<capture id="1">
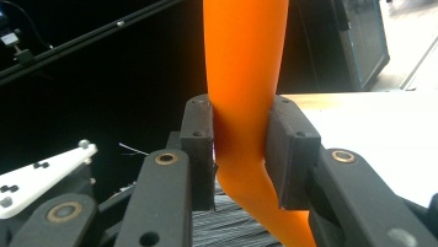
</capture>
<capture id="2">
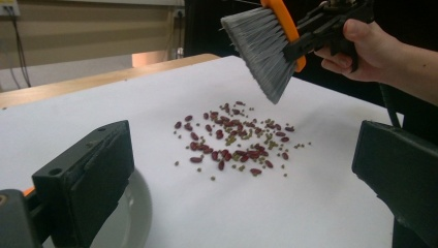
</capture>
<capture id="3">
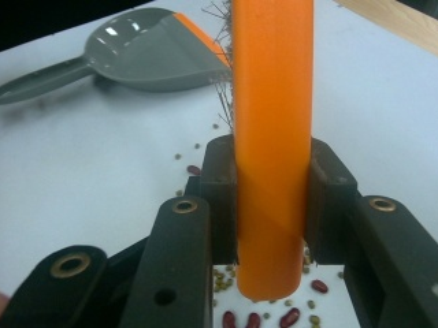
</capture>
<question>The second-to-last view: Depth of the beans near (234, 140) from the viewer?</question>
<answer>About 34.3 centimeters.</answer>
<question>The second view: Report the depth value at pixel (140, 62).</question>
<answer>About 175.2 centimeters.</answer>
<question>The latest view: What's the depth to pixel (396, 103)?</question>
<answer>About 28.7 centimeters.</answer>
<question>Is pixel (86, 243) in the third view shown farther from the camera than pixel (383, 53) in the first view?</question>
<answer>No.</answer>
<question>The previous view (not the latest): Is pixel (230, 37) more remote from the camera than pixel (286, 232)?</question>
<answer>Yes.</answer>
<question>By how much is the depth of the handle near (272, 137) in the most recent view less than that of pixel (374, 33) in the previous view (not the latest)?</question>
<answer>22.3 centimeters.</answer>
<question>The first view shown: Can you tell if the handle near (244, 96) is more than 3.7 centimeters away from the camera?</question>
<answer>Yes.</answer>
